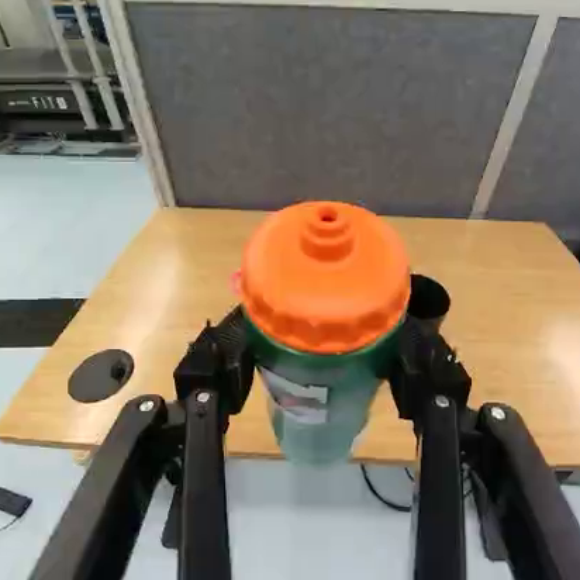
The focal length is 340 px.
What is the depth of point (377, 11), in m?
0.650
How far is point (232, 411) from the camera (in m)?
0.136
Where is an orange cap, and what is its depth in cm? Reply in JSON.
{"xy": [325, 263], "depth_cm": 12.2}
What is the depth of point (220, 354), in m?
0.143
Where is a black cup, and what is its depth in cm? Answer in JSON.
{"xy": [428, 299], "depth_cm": 49.8}
